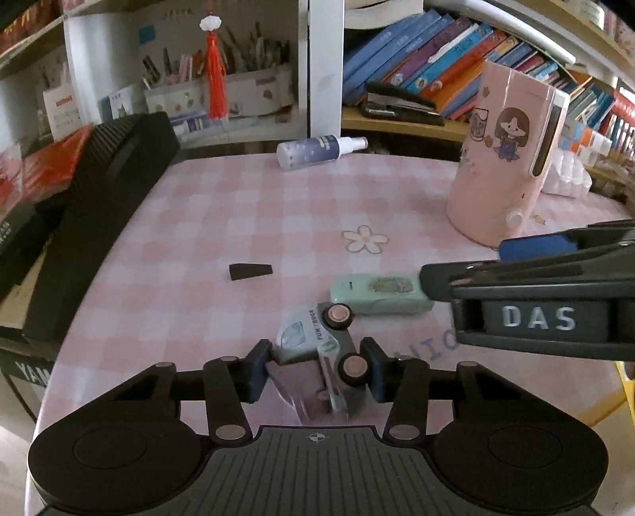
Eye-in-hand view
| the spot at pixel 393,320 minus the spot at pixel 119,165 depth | -72 millimetres |
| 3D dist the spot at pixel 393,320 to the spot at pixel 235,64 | 503 millimetres |
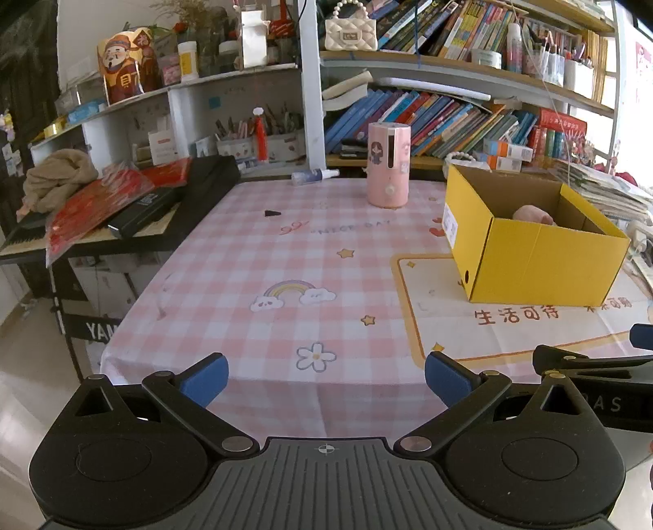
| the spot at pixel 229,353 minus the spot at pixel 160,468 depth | 256 millimetres |
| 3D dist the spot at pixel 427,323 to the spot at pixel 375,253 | 153 millimetres |
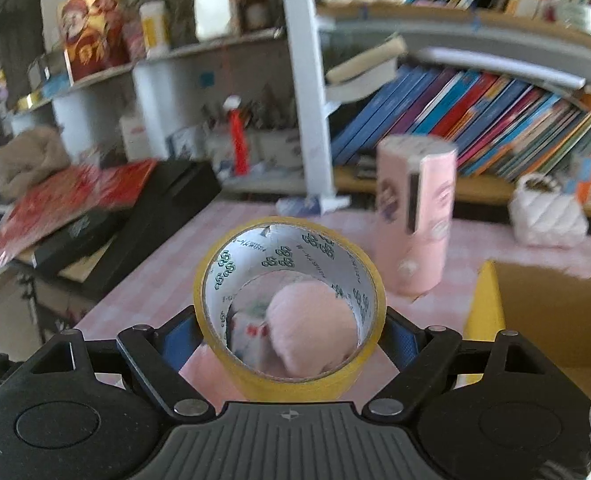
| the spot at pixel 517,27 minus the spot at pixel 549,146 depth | -105 millimetres |
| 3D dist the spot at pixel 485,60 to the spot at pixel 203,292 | 514 millimetres |
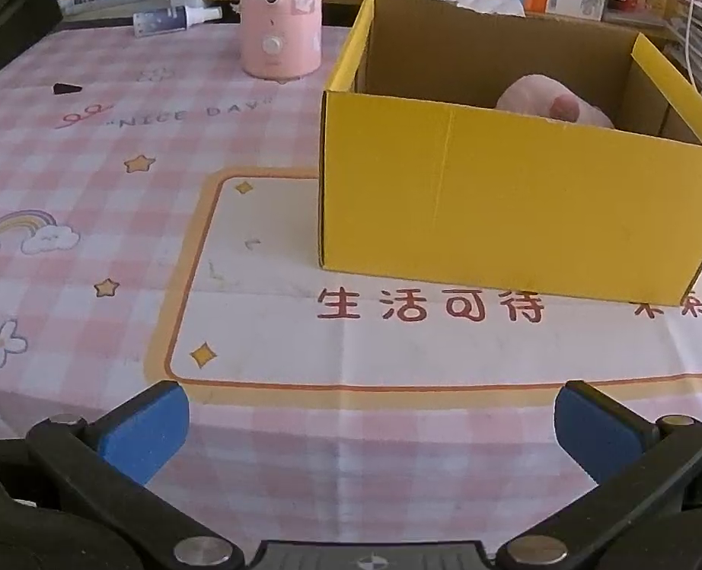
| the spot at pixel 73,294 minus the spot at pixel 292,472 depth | 50 millimetres |
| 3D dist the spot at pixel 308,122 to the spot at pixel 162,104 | 146 millimetres |
